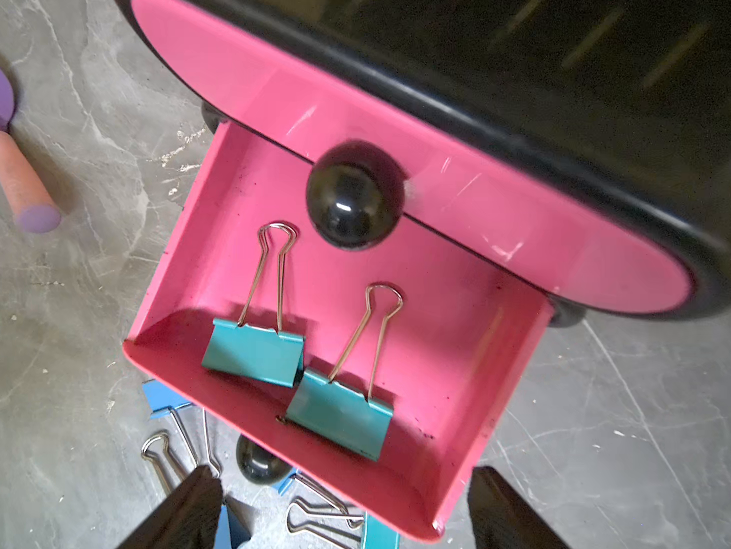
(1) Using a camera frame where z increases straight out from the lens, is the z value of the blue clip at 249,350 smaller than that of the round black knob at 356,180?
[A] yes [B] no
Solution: B
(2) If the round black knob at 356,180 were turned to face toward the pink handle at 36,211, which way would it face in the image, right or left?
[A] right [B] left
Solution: B
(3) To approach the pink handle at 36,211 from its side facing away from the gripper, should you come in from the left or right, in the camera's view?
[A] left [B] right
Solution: A
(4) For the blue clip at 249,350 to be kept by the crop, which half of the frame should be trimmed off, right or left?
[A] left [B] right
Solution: B
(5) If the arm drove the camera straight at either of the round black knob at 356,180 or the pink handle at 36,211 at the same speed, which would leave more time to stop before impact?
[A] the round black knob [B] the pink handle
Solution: B
